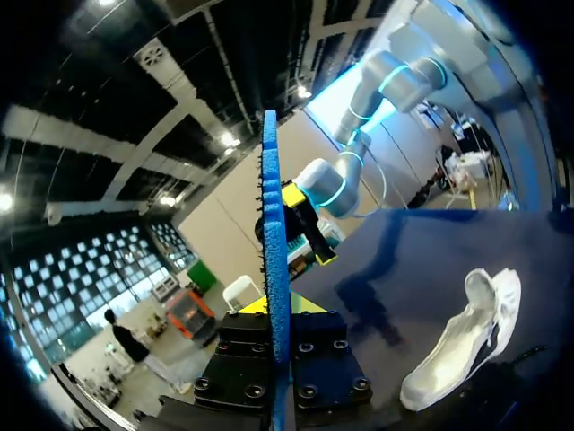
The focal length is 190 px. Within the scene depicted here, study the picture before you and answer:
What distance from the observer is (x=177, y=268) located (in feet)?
21.629

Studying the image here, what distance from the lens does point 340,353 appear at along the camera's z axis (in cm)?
6.0

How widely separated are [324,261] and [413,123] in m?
2.922

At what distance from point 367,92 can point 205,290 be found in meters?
7.142

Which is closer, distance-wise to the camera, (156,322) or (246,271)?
(246,271)

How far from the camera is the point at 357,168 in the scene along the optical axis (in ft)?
1.735

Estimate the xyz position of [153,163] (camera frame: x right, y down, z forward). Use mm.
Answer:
(-3957, -1691, 4533)

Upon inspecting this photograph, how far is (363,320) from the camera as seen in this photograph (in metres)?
0.434

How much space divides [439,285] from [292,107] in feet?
24.449

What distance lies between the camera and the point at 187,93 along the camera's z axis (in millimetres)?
3400

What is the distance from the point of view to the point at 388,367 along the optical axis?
0.250 meters

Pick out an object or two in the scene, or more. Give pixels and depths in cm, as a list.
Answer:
- insole (275, 270): 6.9 cm

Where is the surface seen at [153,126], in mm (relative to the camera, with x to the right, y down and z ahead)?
(-3341, -2385, 3525)

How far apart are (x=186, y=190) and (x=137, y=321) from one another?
5.421m

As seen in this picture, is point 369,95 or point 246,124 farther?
point 246,124

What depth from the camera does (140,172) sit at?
4.472 metres

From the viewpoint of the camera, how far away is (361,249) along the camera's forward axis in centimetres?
80.0
